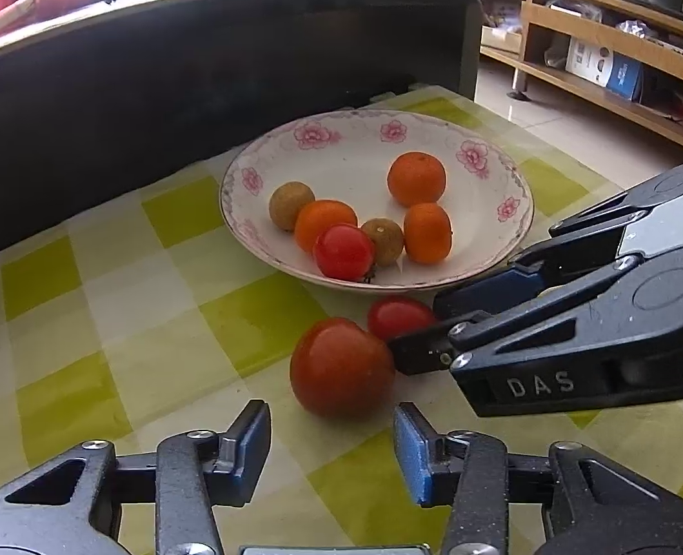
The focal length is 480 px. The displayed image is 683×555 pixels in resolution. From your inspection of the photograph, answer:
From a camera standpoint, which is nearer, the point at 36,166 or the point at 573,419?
the point at 573,419

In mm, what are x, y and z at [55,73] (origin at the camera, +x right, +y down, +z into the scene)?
(-180, -131, 247)

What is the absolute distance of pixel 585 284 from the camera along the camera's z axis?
0.430 feet

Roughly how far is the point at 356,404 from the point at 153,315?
0.422ft

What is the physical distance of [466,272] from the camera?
22.7cm

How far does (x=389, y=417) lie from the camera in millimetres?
207

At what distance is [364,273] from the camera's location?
23.7cm

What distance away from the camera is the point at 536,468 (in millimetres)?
95

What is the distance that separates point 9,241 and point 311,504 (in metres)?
0.28

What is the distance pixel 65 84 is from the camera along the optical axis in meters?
0.26

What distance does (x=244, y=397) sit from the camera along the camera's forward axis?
0.705ft

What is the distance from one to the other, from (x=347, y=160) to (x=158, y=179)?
5.67 inches

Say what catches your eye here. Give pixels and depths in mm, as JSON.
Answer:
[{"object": "large tomato", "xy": [341, 368], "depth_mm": 186}]

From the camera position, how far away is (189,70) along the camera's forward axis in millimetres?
308

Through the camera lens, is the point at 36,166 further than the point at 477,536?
Yes

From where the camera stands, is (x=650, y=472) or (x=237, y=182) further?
(x=237, y=182)

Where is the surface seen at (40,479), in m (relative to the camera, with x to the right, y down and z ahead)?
(-0.060, 0.039, 0.076)

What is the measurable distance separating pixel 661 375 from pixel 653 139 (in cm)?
142.9
